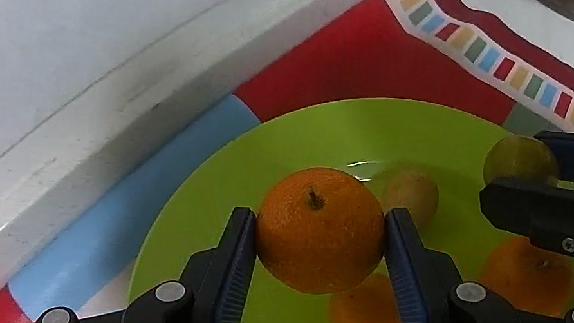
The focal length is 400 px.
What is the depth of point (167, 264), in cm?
14.7
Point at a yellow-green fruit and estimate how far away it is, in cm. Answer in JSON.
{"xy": [526, 158], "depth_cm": 12.2}
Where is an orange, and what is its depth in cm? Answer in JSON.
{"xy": [318, 222], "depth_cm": 10.0}
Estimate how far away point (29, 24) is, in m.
0.116
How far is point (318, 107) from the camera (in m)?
0.199
